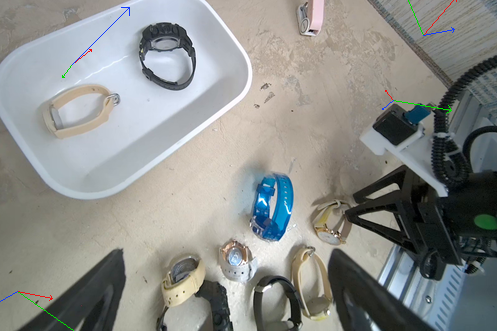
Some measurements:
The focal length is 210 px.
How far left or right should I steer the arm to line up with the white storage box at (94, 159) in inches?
6.1 in left
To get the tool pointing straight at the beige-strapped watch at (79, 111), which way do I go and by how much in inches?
7.1 in left, then 0.1 in up
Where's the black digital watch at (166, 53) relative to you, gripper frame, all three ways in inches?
3.5 in left, then 2.2 in up, then 10.2 in forward
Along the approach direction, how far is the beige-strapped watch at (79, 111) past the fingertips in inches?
7.0 in
